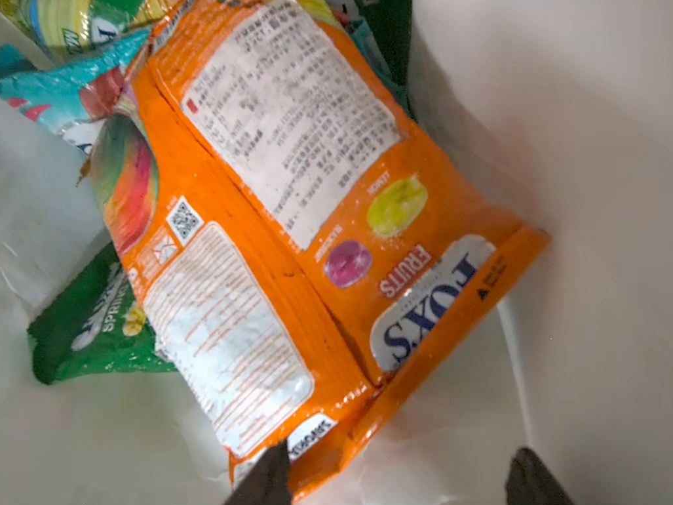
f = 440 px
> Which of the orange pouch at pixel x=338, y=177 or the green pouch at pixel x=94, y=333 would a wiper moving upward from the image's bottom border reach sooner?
the green pouch
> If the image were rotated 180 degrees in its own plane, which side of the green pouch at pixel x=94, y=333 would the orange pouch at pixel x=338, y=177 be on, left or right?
left
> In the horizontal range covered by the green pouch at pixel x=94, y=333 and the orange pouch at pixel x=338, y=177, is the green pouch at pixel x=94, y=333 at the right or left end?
left
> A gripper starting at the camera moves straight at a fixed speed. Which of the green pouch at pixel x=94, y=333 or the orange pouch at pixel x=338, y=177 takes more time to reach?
the green pouch
